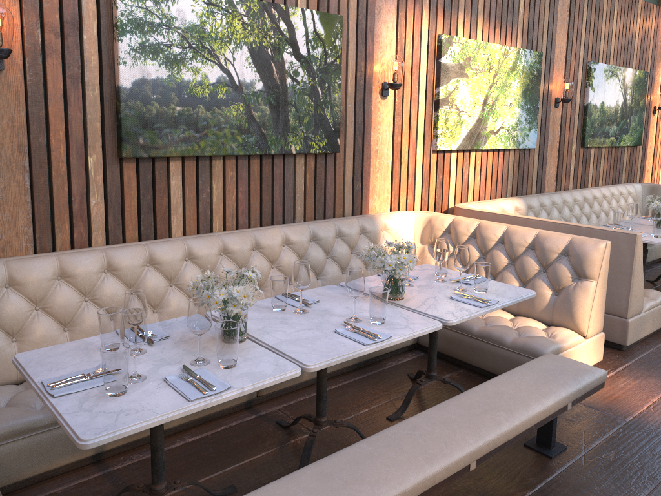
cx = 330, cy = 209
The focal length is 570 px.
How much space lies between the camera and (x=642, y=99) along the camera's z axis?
7.69 meters

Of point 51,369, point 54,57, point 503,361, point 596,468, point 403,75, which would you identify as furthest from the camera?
point 403,75

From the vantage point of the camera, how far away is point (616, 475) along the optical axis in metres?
2.61

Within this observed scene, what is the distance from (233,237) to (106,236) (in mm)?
751

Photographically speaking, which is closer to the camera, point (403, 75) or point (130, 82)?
point (130, 82)

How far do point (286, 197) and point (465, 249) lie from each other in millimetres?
1493

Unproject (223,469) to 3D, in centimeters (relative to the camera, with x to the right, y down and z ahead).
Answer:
(-49, 118, 259)

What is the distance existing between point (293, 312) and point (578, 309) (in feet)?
6.40

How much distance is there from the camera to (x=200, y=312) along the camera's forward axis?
81.2 inches

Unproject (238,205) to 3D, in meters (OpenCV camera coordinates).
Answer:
(-0.62, -0.03, 3.85)

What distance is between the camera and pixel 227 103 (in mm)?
3621

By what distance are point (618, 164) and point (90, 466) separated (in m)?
7.22

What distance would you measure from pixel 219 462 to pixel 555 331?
2.15 meters

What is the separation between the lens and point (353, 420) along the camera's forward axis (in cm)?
304

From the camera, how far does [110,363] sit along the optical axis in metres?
1.82

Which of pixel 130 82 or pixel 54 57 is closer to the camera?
pixel 54 57

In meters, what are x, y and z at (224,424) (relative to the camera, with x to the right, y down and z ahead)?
(-0.55, 1.12, 2.98)

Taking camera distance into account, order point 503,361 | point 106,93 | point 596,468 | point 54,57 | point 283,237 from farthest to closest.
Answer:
point 283,237
point 503,361
point 106,93
point 54,57
point 596,468

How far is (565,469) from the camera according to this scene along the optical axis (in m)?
2.65

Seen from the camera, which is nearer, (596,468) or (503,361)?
(596,468)

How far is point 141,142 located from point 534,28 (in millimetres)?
4375

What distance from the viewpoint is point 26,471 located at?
2.40 meters

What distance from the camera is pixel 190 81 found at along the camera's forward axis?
3442 millimetres
